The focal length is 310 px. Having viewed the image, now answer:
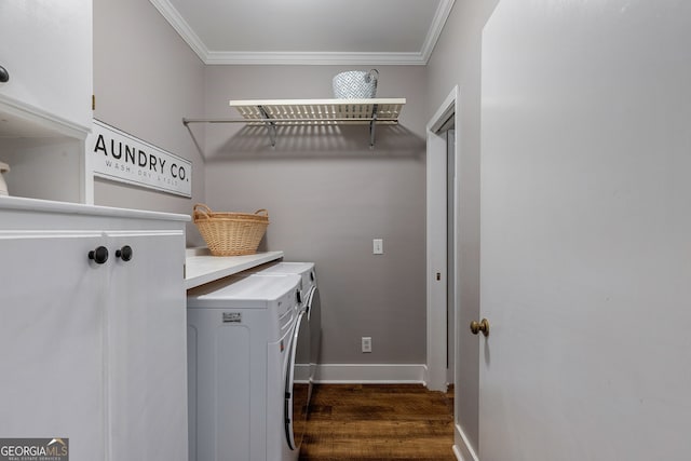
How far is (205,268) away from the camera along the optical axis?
1.32 m

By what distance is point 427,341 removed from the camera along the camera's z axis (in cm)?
238

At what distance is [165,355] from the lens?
32.6 inches

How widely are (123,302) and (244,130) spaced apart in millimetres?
1979

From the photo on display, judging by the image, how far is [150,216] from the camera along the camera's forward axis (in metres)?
0.79

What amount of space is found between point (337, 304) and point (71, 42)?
6.67 feet

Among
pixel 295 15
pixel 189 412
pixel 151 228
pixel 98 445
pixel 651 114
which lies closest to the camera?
pixel 651 114

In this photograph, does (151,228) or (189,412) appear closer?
(151,228)

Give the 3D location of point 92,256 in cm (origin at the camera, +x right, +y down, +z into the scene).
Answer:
(-49, 5, 60)

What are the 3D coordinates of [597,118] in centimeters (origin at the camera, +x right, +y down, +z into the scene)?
(44, -20, 54)

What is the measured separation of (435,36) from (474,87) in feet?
2.91

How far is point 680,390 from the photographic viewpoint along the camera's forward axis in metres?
0.41

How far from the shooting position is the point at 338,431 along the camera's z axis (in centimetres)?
181

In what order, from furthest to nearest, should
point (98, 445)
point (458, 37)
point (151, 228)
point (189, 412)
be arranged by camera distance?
1. point (458, 37)
2. point (189, 412)
3. point (151, 228)
4. point (98, 445)

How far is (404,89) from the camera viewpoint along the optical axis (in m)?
2.40

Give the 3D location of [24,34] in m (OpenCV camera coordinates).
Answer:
(-0.75, -0.46, 0.73)

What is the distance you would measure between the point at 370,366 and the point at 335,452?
0.83m

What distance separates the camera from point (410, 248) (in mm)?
2424

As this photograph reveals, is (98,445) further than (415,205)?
No

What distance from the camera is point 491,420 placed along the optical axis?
978 millimetres

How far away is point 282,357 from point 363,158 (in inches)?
66.2

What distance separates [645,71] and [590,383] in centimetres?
52

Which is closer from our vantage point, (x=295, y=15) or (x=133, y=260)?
(x=133, y=260)
